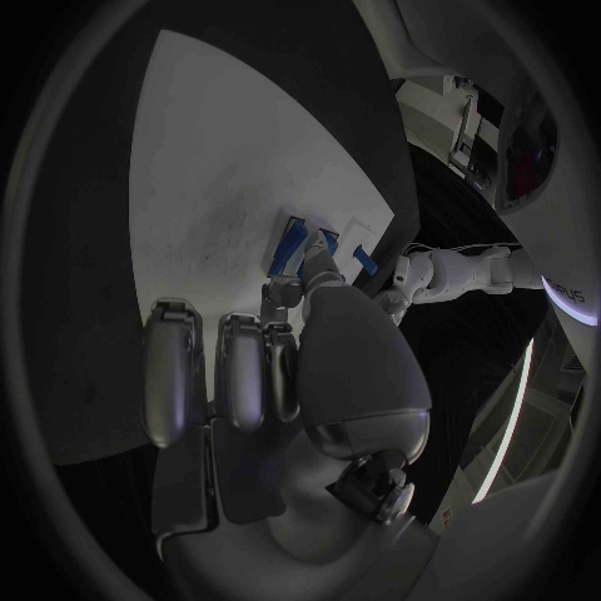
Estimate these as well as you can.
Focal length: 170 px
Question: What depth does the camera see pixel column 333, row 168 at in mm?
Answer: 155

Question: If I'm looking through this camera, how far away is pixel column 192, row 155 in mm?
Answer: 79

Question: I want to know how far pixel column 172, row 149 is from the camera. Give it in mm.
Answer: 69

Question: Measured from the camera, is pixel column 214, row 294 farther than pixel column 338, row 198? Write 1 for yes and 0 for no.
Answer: 0

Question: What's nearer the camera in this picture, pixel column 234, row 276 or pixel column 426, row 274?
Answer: pixel column 234, row 276

